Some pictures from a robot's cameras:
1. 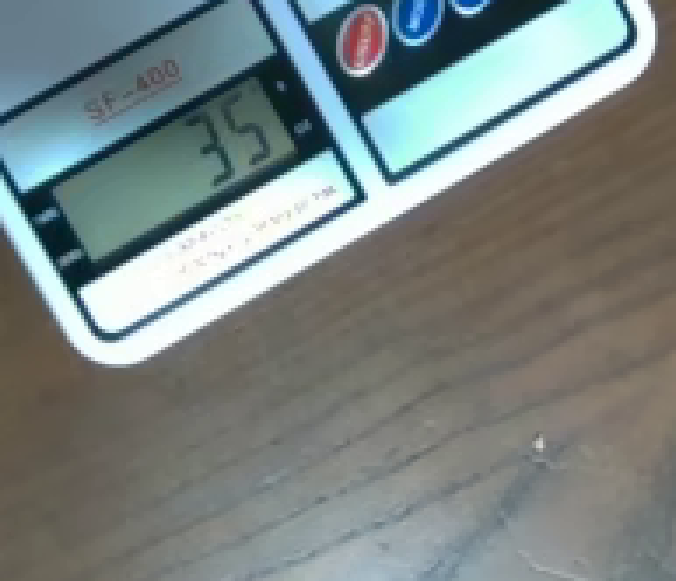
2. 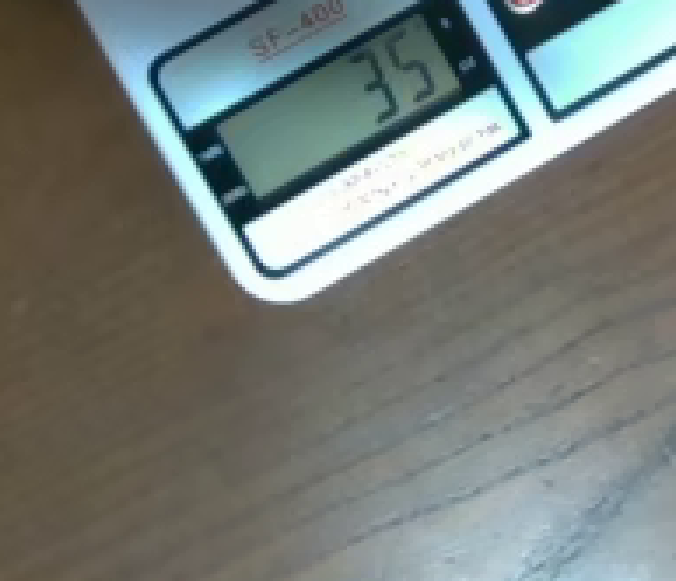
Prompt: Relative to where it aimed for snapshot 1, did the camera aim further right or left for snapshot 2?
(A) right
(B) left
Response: (B) left

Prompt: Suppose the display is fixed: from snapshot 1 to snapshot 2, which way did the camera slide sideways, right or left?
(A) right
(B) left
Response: (B) left

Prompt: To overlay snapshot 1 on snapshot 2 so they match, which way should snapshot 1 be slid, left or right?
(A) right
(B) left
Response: (A) right

